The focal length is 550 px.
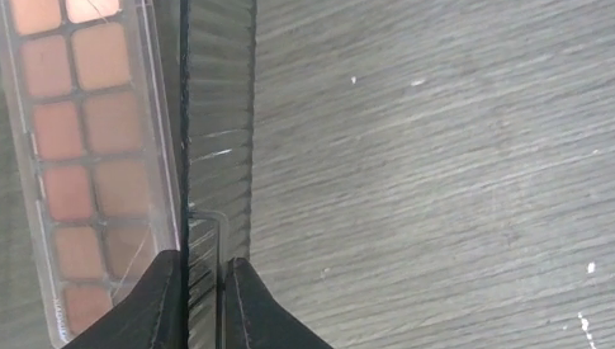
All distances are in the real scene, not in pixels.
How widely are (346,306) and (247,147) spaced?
0.072 metres

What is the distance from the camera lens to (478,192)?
0.208 metres

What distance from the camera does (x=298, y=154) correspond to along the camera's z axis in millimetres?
204

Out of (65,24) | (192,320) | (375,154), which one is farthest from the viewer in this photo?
(375,154)

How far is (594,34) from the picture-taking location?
20.0 cm

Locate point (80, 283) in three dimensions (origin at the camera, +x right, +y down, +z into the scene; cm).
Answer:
(-8.5, 4.1, 19.4)

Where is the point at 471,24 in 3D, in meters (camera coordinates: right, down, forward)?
(0.054, -0.050, 0.199)

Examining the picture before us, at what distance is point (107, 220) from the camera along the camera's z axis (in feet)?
0.622

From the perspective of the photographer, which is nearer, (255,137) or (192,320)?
(192,320)

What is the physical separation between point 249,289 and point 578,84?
0.146 meters

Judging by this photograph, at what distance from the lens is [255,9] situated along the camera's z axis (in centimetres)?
19.7

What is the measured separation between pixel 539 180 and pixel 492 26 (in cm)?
5.6

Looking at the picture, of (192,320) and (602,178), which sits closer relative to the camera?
(192,320)

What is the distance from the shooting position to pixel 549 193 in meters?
0.208

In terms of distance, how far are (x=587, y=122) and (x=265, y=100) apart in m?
0.110

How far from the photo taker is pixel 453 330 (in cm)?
21.5

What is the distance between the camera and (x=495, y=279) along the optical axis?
213 mm

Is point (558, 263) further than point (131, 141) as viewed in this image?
Yes

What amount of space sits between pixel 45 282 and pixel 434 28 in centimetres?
17.3

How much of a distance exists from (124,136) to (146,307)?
0.101 meters

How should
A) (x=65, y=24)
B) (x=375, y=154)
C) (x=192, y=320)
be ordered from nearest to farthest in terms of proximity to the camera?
(x=192, y=320)
(x=65, y=24)
(x=375, y=154)

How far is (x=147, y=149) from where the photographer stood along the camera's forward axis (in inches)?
7.28

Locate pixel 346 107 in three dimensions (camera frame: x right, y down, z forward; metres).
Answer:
(0.013, -0.024, 0.201)
